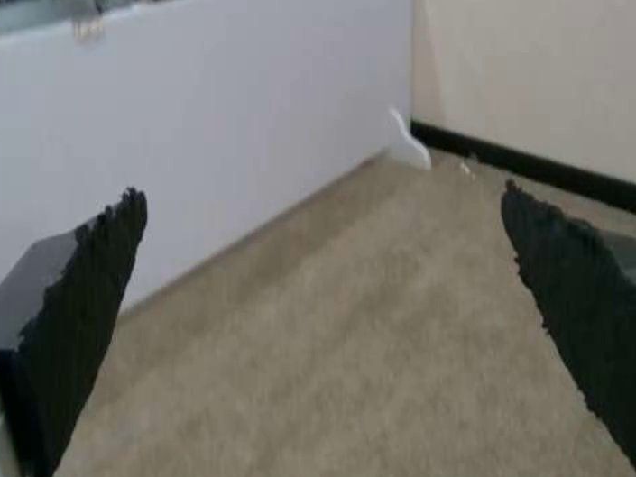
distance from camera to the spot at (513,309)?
31.2 inches

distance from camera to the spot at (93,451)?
24.7 inches

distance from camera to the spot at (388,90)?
47.7 inches

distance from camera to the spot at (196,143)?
33.0 inches

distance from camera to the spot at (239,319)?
31.9 inches

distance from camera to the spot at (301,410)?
26.0 inches

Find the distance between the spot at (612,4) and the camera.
34.4 inches

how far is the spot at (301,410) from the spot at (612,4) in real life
32.6 inches

